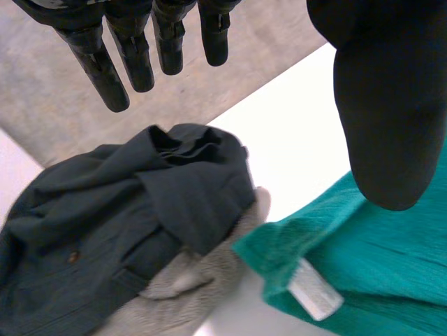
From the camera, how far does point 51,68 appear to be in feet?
1.805

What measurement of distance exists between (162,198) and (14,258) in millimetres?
186

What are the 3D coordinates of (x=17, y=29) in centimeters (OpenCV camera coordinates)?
(-39.0, -26.5, 51.3)

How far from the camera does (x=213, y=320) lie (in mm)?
244

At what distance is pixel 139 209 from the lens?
0.292m

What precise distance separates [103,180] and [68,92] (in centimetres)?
39.2

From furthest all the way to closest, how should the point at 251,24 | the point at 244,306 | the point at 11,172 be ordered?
the point at 251,24 → the point at 11,172 → the point at 244,306

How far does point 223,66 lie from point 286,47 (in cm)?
17.0

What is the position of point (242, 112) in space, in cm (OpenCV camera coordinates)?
(4.2, -13.1, 62.2)

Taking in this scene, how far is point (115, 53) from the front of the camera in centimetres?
57.5

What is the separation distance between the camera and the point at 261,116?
543 mm

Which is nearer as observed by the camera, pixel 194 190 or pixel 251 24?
pixel 194 190

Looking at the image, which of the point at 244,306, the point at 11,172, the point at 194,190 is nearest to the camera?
the point at 244,306

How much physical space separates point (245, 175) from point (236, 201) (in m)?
0.040

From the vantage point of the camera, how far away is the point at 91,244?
0.296m

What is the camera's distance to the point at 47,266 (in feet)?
0.993

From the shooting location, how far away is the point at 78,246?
30.5 cm

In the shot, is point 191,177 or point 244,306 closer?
point 244,306

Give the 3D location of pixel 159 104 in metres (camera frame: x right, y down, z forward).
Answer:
(-0.151, -0.155, 0.639)

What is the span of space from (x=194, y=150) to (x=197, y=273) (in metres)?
0.135

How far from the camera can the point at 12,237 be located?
0.302m

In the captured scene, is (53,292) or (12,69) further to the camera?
(12,69)

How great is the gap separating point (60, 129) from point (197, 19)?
1.261 ft
